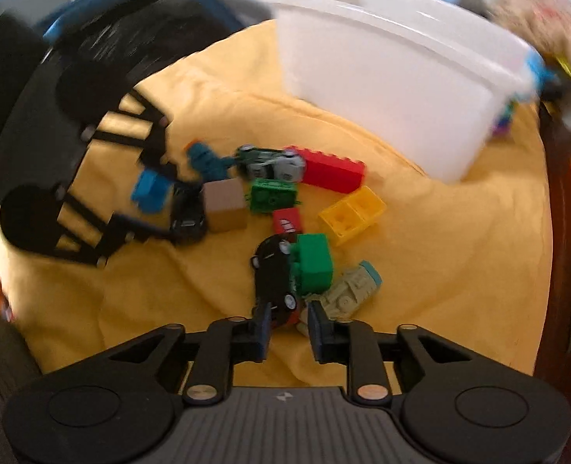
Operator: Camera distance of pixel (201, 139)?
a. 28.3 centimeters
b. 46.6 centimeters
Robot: a
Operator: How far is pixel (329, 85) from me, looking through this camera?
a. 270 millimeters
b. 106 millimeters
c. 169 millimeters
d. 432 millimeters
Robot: a
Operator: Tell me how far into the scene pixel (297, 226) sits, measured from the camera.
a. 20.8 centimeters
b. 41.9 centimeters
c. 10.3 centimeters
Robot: a
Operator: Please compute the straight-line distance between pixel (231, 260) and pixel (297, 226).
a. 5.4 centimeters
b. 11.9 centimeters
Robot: a
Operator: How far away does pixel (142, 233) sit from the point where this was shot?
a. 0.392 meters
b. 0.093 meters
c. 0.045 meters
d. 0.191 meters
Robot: d
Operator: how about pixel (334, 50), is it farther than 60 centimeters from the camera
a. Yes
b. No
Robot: b
